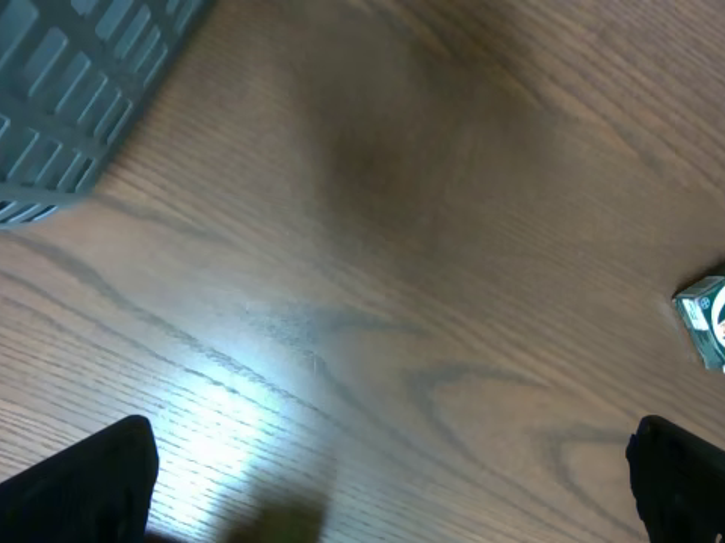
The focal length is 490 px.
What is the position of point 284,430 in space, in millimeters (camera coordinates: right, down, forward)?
(-52, 107, 332)

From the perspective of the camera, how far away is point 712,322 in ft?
1.100

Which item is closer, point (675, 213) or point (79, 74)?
point (79, 74)

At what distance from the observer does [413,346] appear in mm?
339

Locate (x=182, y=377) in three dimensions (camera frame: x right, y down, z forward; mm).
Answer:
(-117, 69, 325)

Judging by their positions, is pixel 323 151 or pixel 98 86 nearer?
pixel 98 86

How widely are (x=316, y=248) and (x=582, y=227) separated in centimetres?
19.3

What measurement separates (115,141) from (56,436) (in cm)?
19.0

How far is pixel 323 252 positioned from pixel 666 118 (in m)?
0.275

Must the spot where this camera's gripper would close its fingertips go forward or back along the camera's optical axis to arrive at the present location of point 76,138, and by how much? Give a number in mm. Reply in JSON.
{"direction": "forward", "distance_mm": 155}

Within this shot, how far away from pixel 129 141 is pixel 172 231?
0.207 ft

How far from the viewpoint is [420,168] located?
0.337 metres

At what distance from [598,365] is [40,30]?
1.215 ft

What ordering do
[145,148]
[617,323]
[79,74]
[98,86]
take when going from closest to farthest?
[79,74] → [98,86] → [145,148] → [617,323]

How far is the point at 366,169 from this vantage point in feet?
1.095

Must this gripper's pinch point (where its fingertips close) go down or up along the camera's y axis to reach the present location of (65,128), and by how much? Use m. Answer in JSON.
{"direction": "up", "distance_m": 0.100}

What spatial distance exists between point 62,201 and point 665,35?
0.426 m

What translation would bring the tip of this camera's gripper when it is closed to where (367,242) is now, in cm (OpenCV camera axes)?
(0.0, -5.4, 24.0)

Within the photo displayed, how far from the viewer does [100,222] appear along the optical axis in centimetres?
31.8

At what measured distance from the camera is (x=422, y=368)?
340 mm

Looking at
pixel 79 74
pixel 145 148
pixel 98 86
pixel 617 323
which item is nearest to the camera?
pixel 79 74

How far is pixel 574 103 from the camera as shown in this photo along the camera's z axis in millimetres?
347

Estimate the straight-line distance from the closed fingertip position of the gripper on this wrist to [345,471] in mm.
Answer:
262

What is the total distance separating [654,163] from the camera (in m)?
0.354

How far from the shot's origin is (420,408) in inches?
13.40

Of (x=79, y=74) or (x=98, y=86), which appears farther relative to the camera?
(x=98, y=86)

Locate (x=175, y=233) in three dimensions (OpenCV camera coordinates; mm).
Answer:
(-120, -25, 323)
